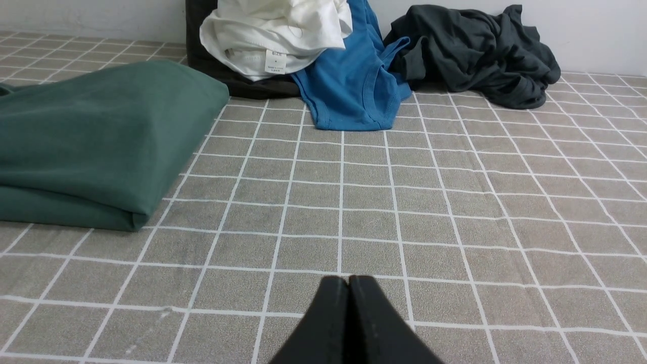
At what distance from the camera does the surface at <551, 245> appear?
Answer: Roughly 36.8 cm.
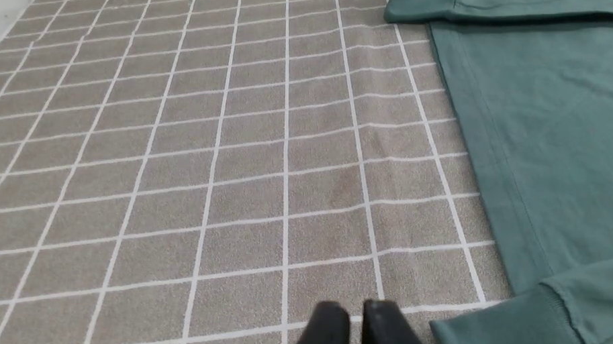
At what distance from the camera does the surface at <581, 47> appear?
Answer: Roughly 45.4 cm.
